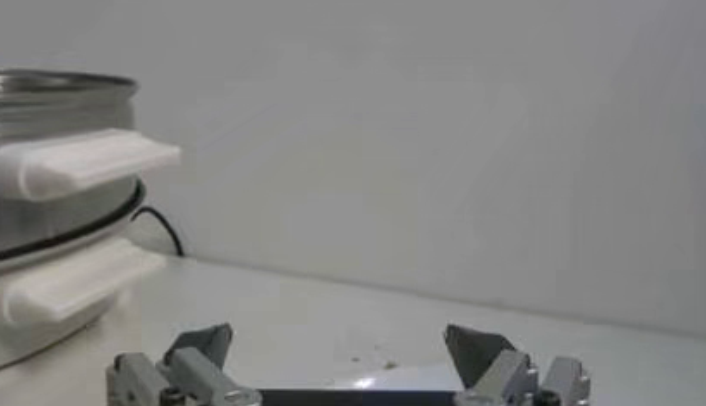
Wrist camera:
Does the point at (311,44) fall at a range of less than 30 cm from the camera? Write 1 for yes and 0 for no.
0
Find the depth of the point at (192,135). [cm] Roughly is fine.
64
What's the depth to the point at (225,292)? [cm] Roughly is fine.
58
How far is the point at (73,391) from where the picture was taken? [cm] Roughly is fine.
30
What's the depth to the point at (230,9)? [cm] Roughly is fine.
59
